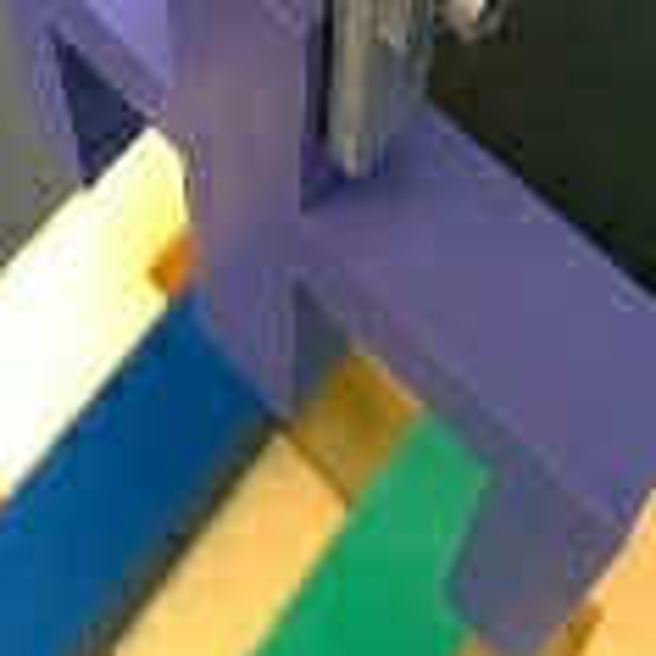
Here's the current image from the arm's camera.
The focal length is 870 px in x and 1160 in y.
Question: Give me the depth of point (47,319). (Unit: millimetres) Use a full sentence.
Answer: The camera's distance to point (47,319) comes out to 284 mm.

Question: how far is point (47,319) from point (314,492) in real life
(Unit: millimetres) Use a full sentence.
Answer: The straight-line distance between point (314,492) and point (47,319) is 99 mm.

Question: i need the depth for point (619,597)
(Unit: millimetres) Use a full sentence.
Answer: The camera sees point (619,597) at a depth of 261 mm.

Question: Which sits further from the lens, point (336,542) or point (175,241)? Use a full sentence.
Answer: In this photo, of point (175,241) and point (336,542), the more distant one is point (175,241).

